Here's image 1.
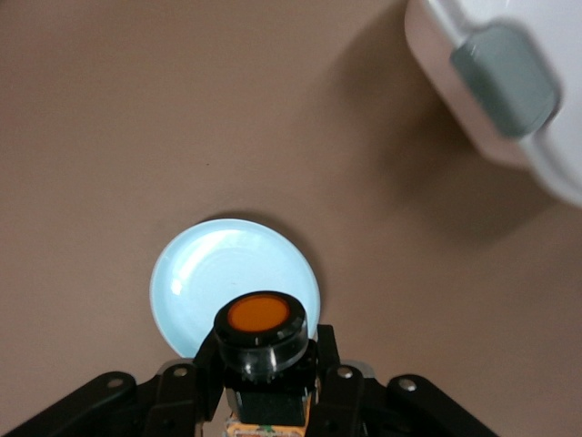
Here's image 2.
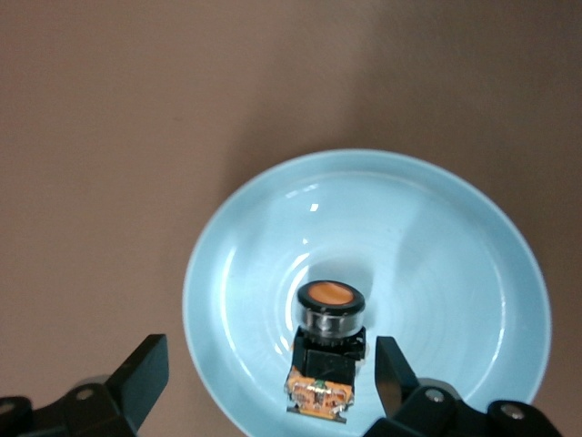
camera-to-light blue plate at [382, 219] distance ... 7 inches
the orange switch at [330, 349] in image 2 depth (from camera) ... 7 inches
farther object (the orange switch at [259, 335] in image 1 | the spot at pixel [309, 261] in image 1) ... the spot at pixel [309, 261] in image 1
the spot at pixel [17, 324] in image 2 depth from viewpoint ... 10 inches
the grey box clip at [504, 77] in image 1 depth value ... 8 inches
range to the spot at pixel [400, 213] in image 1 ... 15 inches
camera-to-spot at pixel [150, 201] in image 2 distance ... 8 inches
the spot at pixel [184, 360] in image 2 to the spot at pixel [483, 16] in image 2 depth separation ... 3 inches
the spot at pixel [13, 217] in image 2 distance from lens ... 9 inches
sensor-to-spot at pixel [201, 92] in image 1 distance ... 14 inches
